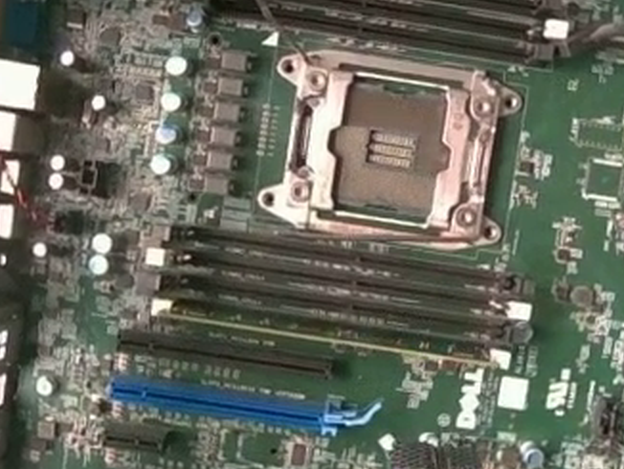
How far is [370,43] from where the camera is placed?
0.318 metres

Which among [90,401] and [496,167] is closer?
[496,167]

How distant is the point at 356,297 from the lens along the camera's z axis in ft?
1.053

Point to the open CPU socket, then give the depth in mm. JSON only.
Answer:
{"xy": [389, 152], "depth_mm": 317}

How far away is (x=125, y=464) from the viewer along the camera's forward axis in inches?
13.21

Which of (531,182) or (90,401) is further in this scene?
(90,401)

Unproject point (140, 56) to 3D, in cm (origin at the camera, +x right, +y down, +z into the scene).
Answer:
(-7.1, -7.5, 32.7)

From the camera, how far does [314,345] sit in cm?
32.6

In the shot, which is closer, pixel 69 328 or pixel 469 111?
pixel 469 111

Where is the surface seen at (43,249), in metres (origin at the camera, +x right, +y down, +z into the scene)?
(-0.109, 0.006, 0.323)

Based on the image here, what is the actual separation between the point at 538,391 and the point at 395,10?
17.4 centimetres

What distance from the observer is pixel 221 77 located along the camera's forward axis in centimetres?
32.0

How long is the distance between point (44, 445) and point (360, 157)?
183mm

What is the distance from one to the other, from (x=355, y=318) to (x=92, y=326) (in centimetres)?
11.2

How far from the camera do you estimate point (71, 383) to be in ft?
1.105

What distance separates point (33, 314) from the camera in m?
0.337

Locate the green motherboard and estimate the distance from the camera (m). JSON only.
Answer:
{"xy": [613, 161], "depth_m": 0.311}

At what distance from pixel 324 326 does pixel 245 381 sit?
0.137ft

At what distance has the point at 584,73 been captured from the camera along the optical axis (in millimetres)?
311
